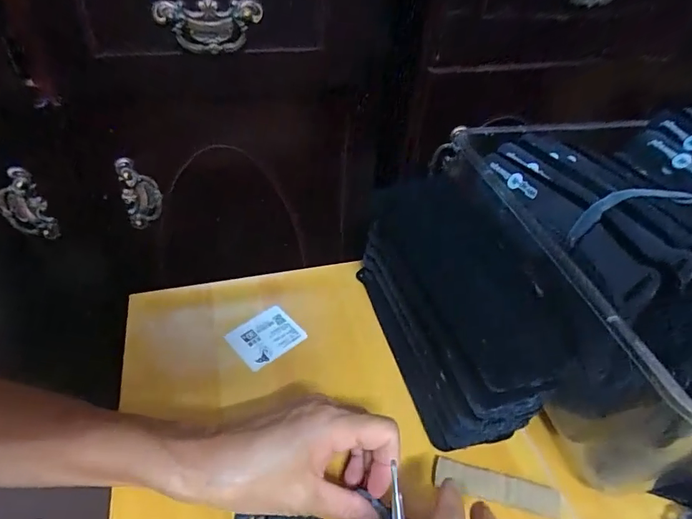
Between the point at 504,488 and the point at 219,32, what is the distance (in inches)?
17.27

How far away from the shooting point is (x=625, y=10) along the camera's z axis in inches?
18.13

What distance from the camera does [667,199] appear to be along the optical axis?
323 millimetres

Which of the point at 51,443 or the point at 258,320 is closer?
the point at 51,443

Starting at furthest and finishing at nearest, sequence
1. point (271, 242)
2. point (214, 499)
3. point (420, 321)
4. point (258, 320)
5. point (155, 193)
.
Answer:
point (271, 242) → point (155, 193) → point (258, 320) → point (420, 321) → point (214, 499)

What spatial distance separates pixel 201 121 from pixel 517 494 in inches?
16.92

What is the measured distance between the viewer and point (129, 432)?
268 millimetres

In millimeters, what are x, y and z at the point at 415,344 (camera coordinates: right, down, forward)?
(56, 68, 363)

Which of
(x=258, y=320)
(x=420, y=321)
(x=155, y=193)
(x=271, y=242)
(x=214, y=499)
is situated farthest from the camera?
(x=271, y=242)

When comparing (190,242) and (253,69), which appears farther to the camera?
(190,242)

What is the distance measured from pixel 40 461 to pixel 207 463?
0.104m

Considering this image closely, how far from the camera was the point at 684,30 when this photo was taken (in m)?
0.476

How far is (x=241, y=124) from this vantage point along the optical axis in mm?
480

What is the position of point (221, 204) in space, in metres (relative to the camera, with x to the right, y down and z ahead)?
(-0.146, -0.065, 0.527)

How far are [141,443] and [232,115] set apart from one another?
328mm

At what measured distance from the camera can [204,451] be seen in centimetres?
25.8

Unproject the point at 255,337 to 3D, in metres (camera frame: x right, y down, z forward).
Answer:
(-0.082, 0.070, 0.409)

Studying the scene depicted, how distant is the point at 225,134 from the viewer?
478mm

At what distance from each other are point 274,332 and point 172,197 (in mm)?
214

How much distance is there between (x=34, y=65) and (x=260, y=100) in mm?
203

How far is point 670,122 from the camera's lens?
400 millimetres

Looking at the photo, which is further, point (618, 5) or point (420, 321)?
point (618, 5)

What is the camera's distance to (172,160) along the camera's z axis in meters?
0.480
